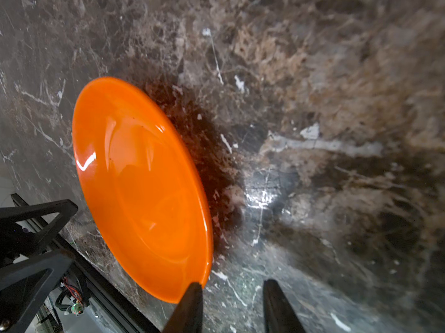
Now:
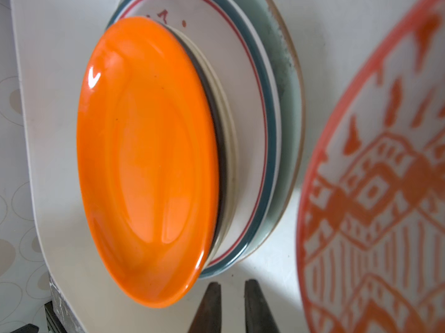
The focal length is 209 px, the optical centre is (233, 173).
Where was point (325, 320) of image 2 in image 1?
moved
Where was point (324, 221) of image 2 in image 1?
moved
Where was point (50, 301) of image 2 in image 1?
[17, 193]
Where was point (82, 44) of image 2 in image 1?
out of view
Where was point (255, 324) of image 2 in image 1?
on the gripper
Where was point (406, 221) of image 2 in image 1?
out of view
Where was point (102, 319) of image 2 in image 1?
out of view
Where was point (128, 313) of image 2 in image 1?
out of view
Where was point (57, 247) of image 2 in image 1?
out of view
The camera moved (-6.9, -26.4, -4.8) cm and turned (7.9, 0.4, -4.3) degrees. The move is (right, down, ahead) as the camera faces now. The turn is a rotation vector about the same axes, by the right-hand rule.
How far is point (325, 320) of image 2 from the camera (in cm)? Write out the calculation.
Same point in image 1: it moved, so can't triangulate
Estimated depth ≈ 5.5 cm
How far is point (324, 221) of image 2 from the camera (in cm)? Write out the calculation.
Same point in image 1: it moved, so can't triangulate
Estimated depth ≈ 5.3 cm
